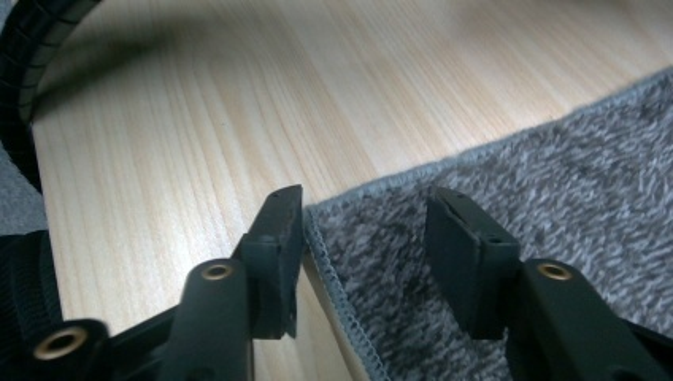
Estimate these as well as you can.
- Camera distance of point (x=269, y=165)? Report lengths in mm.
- Around 124 millimeters
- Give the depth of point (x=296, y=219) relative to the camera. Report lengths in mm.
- Around 84 millimeters
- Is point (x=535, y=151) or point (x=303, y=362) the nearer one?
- Point (x=303, y=362)
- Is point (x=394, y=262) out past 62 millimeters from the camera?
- Yes
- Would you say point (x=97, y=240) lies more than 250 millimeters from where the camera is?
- No
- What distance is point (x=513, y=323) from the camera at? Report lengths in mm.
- Around 67 millimeters
